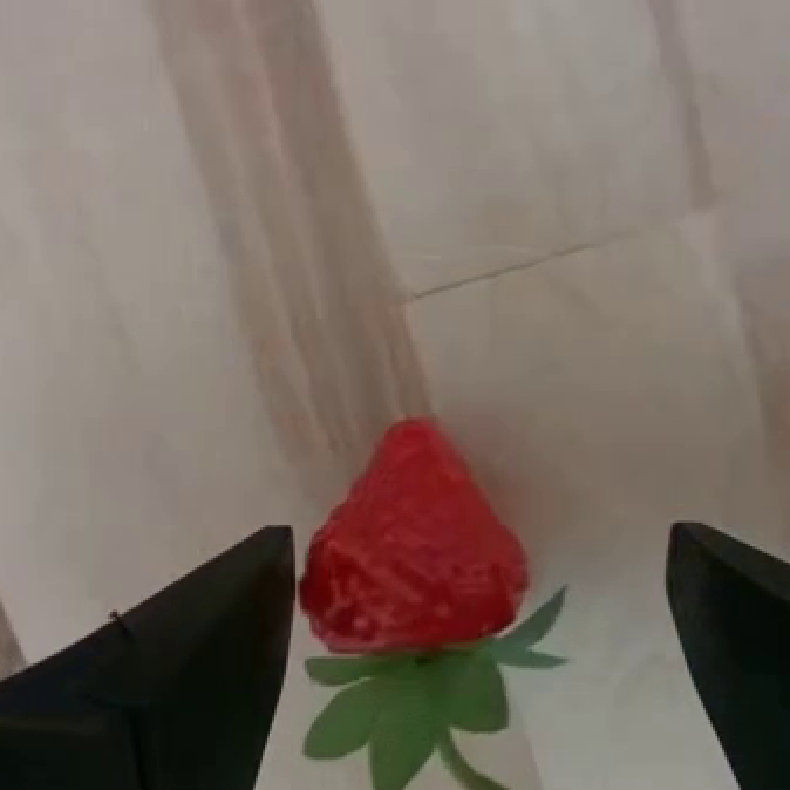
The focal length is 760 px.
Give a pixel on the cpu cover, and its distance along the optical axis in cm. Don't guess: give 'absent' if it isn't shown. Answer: absent
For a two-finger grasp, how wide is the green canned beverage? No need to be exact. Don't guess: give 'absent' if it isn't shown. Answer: absent
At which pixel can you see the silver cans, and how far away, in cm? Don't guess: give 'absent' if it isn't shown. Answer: absent
